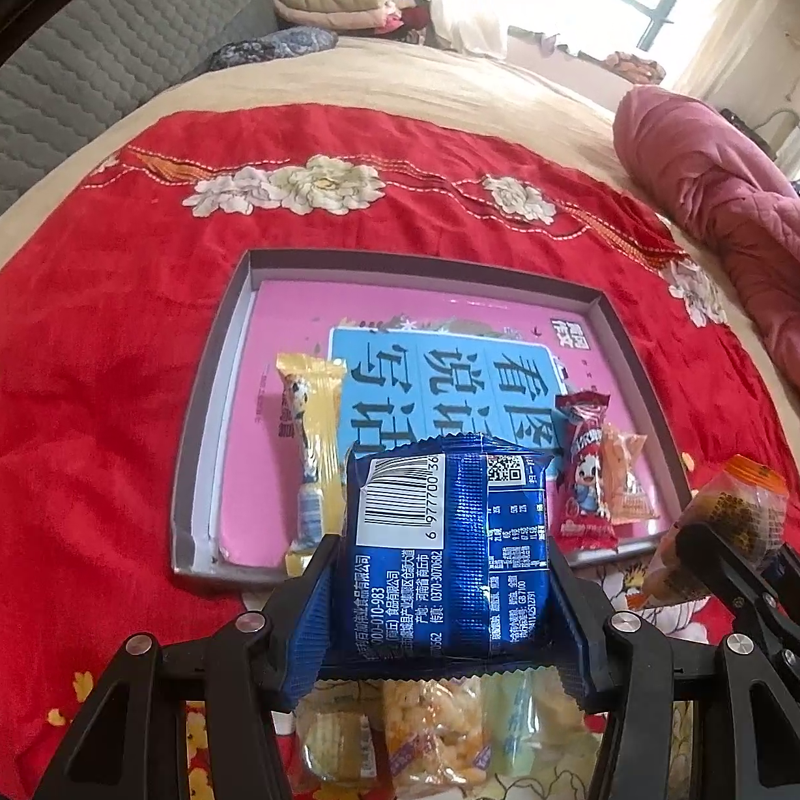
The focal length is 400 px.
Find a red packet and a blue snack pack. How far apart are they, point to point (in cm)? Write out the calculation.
Red packet: at (586, 527), depth ≈ 21.4 cm
Blue snack pack: at (442, 571), depth ≈ 9.3 cm
Gap across the image ≈ 8.4 cm
Depth gap = 21.4 - 9.3 = 12.1 cm
Distance = √(gap across the image² + depth gap²) = √(8.4² + 12.1²) = 14.7 cm
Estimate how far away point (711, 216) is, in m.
0.535
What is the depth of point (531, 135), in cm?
59.4
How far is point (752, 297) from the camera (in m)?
0.513
